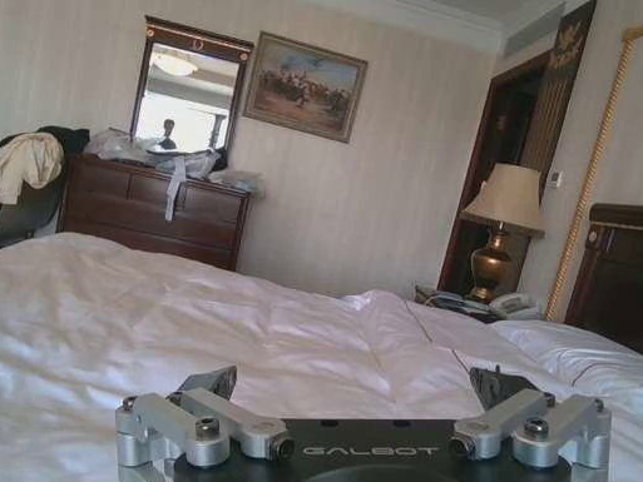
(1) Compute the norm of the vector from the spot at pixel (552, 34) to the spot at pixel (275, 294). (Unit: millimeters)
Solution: 2517
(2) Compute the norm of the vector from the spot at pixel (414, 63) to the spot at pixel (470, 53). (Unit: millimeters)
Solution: 447
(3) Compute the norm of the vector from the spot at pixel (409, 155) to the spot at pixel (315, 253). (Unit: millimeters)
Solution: 1051
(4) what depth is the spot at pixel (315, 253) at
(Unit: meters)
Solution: 3.848
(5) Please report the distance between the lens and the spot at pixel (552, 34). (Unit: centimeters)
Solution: 300.2
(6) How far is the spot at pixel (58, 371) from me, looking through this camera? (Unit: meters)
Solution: 0.757
